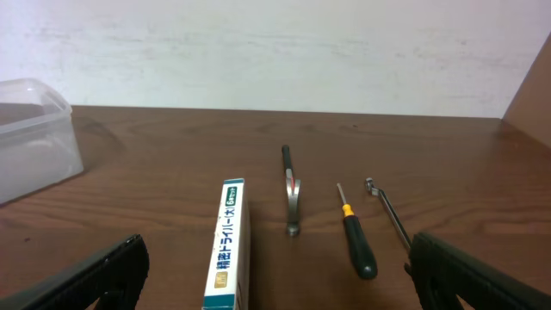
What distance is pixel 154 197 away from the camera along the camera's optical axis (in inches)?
14.28

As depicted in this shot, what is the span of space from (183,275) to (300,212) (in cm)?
15.1

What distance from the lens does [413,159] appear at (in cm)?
47.0

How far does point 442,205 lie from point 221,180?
304 millimetres

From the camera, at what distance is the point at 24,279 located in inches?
10.18

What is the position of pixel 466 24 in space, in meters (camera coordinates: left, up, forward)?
(-0.371, 0.248, 0.531)

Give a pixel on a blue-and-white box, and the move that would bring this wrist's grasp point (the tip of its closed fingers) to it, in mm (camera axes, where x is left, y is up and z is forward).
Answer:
(230, 244), offset (30, -29, 103)

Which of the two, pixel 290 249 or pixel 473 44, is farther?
pixel 473 44

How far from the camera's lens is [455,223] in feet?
1.127

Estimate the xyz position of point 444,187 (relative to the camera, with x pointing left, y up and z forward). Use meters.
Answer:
(-0.252, -0.049, 0.407)

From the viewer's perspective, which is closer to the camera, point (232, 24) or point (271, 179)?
point (271, 179)

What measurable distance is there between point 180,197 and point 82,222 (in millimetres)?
111

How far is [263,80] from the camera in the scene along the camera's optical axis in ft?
1.911

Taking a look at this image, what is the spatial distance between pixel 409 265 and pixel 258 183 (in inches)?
8.20

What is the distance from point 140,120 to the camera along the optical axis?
551mm

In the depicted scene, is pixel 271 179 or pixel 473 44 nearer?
pixel 271 179

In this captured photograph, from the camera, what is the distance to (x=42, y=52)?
54.4 centimetres

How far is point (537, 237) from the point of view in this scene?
1.082 feet
